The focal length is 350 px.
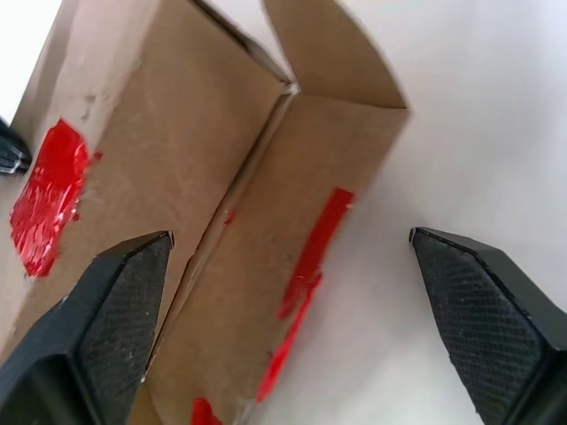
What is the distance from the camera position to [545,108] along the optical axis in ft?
0.311

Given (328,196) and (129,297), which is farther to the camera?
(328,196)

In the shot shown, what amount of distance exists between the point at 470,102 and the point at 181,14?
0.280ft

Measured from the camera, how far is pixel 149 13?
8.1 centimetres

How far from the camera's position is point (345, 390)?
102mm

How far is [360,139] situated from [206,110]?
0.152ft

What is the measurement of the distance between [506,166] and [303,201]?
5.8cm

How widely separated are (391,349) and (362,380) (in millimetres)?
13

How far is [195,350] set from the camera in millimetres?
117

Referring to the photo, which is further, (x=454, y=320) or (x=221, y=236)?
(x=221, y=236)

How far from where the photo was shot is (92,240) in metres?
0.094

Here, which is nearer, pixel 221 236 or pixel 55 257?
pixel 55 257

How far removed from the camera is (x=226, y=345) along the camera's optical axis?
112 mm

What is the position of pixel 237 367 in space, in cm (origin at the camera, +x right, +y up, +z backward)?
(-1.2, -4.8, -10.7)

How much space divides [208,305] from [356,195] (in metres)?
0.063

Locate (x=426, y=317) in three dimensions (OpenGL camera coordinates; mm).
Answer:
(40, -29, -94)

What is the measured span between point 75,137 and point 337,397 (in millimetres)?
104

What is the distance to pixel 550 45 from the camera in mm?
97

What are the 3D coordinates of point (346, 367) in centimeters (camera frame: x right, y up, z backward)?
(2.1, -4.6, -10.3)

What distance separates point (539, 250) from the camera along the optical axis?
91 millimetres

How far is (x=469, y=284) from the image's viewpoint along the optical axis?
0.073 m
